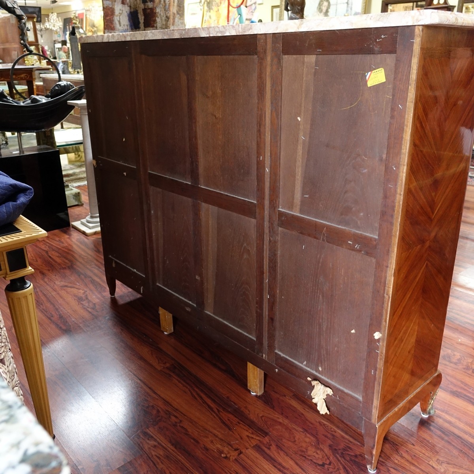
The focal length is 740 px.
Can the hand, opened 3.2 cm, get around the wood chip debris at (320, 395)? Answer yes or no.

No

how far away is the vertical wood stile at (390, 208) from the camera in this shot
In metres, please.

About 1.995 m.

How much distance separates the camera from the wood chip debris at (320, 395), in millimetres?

It's roughly 2305 mm from the lens.

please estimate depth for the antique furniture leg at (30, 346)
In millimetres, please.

2217 mm.

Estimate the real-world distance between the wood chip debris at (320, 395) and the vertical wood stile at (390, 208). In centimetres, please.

About 66.5 cm apart.

